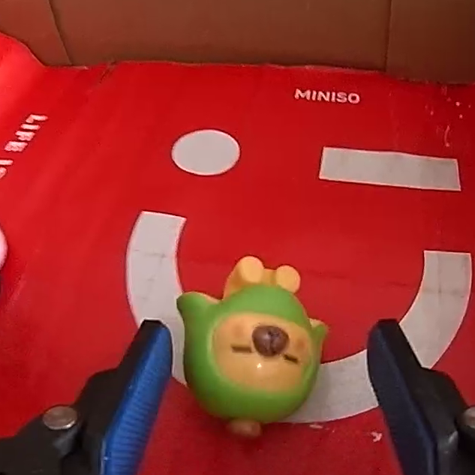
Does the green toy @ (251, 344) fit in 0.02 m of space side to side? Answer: no
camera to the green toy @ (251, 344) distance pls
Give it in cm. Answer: 12.4 cm
